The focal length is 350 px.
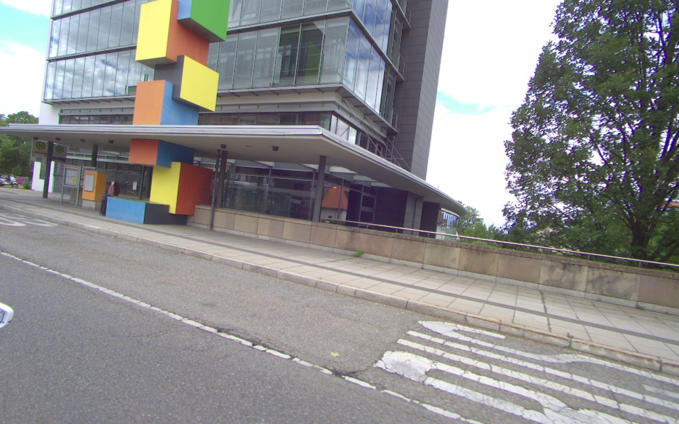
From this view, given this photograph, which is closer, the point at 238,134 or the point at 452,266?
the point at 452,266

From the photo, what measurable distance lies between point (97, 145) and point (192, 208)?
8518 millimetres

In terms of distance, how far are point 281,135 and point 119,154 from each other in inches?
775

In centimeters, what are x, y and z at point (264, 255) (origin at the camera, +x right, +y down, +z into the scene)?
(-200, 87, 913)

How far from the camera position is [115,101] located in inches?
958

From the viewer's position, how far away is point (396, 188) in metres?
22.0

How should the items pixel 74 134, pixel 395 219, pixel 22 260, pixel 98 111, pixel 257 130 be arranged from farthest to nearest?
pixel 98 111
pixel 395 219
pixel 74 134
pixel 257 130
pixel 22 260

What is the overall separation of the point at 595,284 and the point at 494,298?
3192 millimetres

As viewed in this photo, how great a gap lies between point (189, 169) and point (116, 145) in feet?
22.1

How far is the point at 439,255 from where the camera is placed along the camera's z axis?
10.1m

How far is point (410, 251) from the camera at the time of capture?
10528mm

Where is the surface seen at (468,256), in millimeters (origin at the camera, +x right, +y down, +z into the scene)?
(3556, 945, 9760)

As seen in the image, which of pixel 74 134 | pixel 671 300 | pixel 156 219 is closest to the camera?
pixel 671 300

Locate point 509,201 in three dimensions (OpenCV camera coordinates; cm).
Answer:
(699, -81, 1450)

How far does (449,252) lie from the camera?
10000 millimetres

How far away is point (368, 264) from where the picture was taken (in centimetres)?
995

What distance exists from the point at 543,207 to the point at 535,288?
3.31m

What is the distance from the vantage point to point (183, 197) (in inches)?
559

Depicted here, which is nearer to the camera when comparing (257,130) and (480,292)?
(480,292)

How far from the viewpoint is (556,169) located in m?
10.7

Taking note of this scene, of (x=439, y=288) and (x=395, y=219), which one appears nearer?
(x=439, y=288)

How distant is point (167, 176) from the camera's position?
14280 mm

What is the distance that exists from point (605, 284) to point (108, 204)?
17.0m
